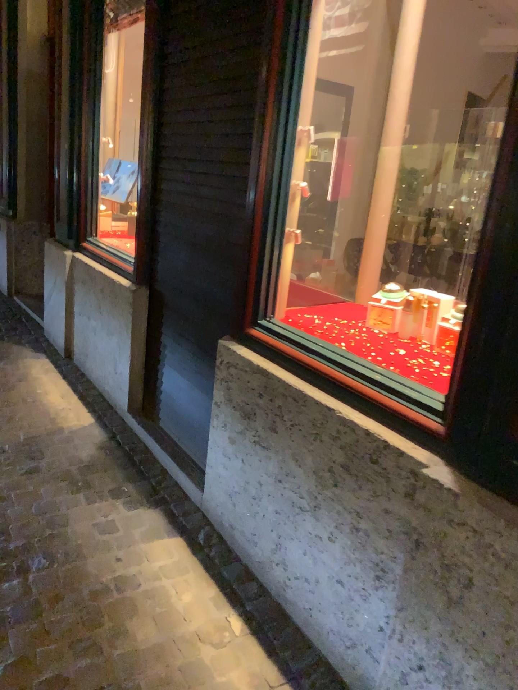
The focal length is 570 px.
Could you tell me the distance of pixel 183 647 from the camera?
1699 millimetres

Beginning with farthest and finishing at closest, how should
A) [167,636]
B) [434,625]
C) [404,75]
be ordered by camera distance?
[404,75]
[167,636]
[434,625]

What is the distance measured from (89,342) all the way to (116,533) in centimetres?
156

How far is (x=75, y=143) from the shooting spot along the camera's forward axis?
3.68m

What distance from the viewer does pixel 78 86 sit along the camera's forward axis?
355 centimetres

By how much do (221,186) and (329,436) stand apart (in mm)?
1136

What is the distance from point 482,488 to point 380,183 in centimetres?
149

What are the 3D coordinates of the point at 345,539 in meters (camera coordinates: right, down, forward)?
(0.25, 0.57, 1.61)

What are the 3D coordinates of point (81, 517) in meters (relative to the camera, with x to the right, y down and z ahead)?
(-0.69, 0.70, 2.23)

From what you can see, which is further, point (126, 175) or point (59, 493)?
point (126, 175)

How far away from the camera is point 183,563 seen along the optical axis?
205 centimetres

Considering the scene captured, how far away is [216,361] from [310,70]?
1074mm

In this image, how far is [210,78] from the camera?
2297 mm

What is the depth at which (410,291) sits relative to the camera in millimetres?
2041

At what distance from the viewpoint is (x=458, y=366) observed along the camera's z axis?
50.9 inches

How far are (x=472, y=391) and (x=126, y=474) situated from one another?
5.76ft

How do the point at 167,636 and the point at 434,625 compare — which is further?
the point at 167,636

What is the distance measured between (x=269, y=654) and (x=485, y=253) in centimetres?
130

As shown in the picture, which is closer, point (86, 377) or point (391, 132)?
point (391, 132)

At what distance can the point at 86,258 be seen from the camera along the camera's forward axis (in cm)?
341

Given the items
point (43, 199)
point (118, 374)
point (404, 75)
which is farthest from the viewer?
point (43, 199)

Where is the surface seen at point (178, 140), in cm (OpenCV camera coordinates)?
(-36, -88, 255)

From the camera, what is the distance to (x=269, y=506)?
193 cm
